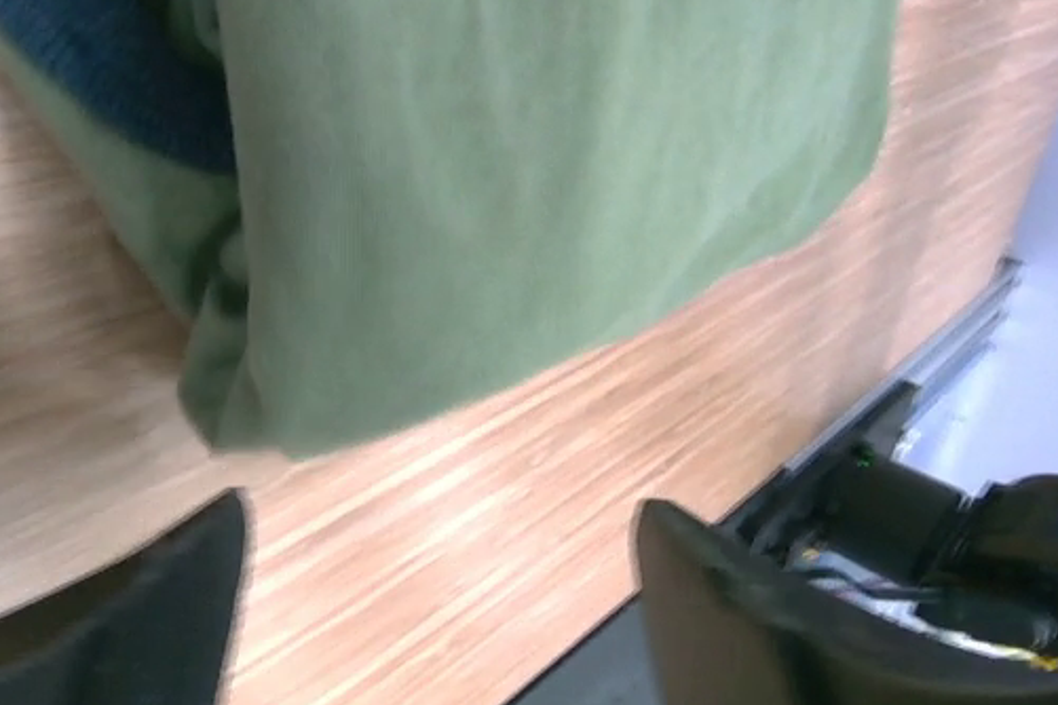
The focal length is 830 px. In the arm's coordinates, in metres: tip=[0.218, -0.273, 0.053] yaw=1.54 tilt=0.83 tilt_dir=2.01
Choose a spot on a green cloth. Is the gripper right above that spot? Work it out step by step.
Green cloth: pixel (529, 117)
Spot straight below the gripper: (301, 416)
Offset right in the picture ≈ 0.019 m
Offset up in the picture ≈ 0.066 m
Picture right, in the arm's axes = (cos(yaw), sin(yaw)) = (cos(1.54), sin(1.54)) = (0.031, 1.000)
Picture up, in the arm's axes = (-sin(yaw), cos(yaw)) = (-1.000, 0.031)
Move = offset right · picture right + offset up · picture up = 0.019 · (0.031, 1.000) + 0.066 · (-1.000, 0.031) = (-0.065, 0.021) m
Goal = tip + move = (0.218, -0.273) + (-0.065, 0.021) = (0.153, -0.252) m
Length of the move = √((-0.065)² + 0.021²) = 0.068 m
Lined up (within 0.02 m)? 0.068 ≥ 0.02, so no
